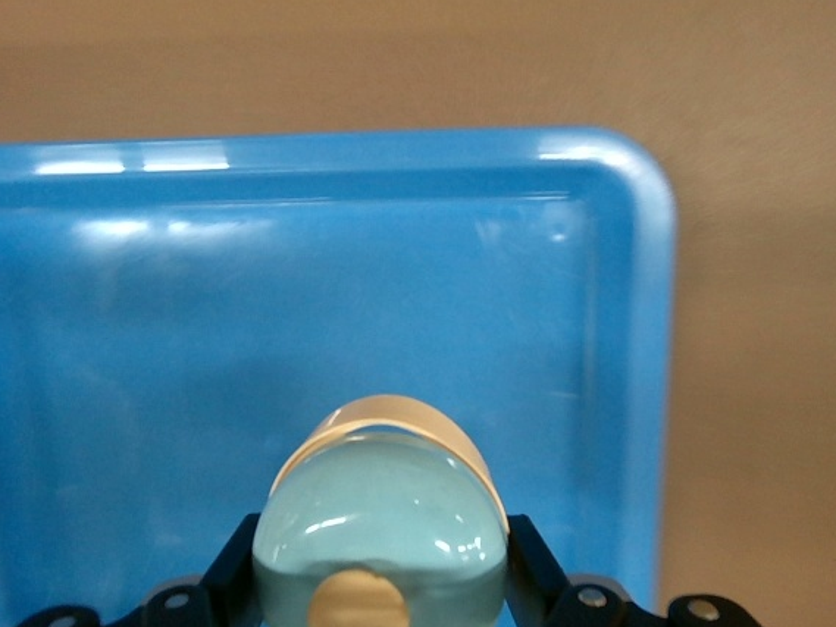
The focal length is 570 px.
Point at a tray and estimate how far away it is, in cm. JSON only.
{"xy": [622, 267], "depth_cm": 22.3}
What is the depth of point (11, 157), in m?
0.211
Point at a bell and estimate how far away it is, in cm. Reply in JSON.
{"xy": [378, 511], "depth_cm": 11.6}
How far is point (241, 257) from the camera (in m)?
0.246
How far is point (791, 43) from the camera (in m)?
0.226
